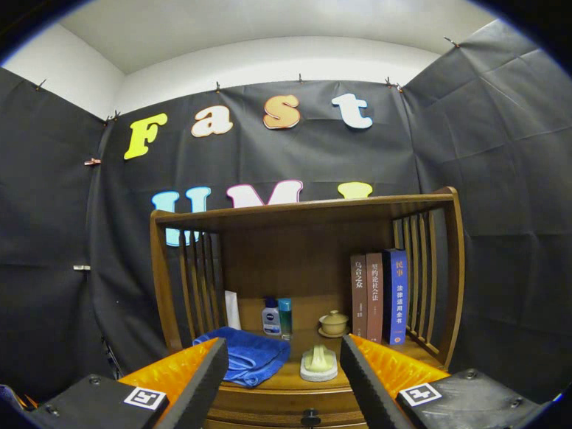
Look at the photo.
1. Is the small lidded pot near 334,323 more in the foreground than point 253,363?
no
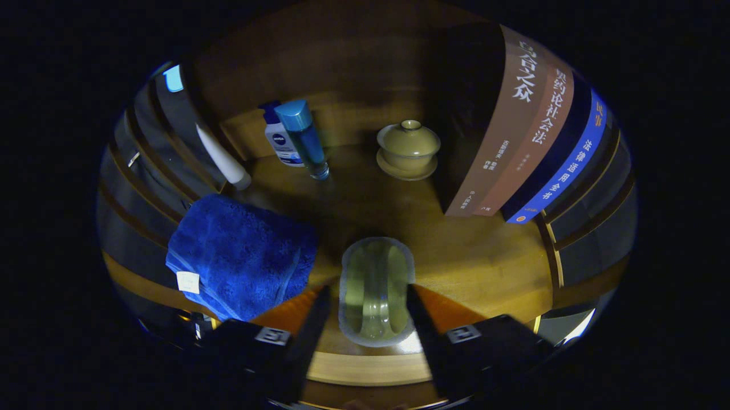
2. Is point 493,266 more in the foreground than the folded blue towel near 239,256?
no
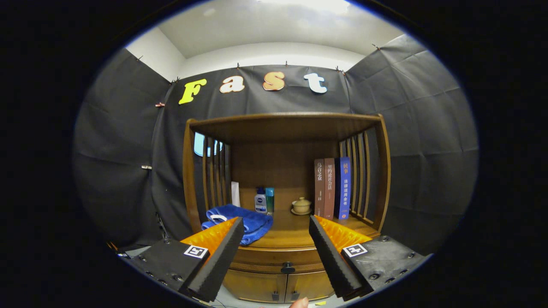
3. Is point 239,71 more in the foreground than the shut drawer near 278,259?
no
